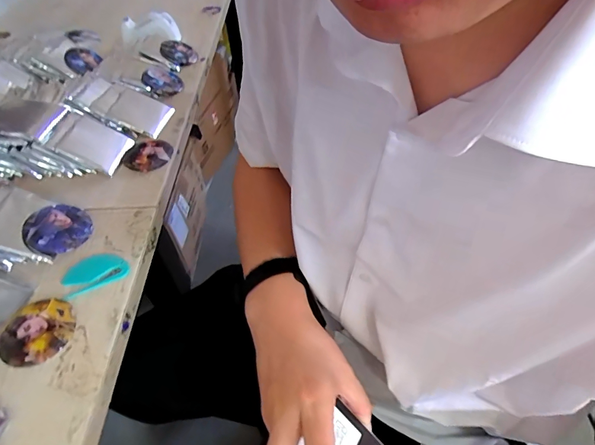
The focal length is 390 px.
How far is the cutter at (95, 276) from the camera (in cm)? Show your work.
Edges: (62, 285), (125, 260)
True span across the view: about 7.8 cm
Span in the image = sqrt((125 - 62)^2 + (285 - 260)^2) = 68 px
Distance from the camera = focal length * true span / span in the image = 390 * 7.8 / 68 = 44.7 cm
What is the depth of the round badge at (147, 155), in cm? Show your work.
Edges: (123, 164), (171, 146)
True span across the view: about 7.8 cm
Span in the image = sqrt((171 - 123)^2 + (164 - 146)^2) = 51 px
Distance from the camera = focal length * true span / span in the image = 390 * 7.8 / 51 = 59.6 cm
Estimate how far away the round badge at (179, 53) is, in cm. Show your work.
Edges: (160, 44), (196, 62)
True span across the view: about 8.1 cm
Span in the image = sqrt((196 - 160)^2 + (62 - 44)^2) = 40 px
Distance from the camera = focal length * true span / span in the image = 390 * 8.1 / 40 = 79.0 cm
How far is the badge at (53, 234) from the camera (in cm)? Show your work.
Edges: (21, 231), (92, 231)
True span across the view: about 8.7 cm
Span in the image = 92 - 21 = 71 px
Distance from the camera = focal length * true span / span in the image = 390 * 8.7 / 71 = 47.8 cm
